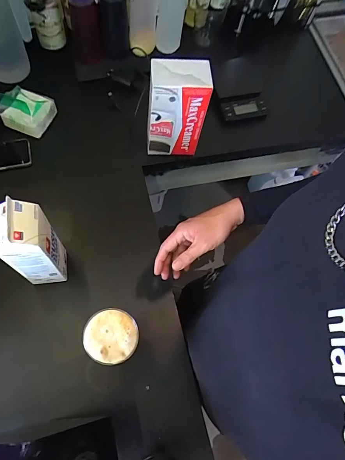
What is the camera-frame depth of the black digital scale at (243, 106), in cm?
80.4
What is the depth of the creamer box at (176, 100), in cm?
66.9
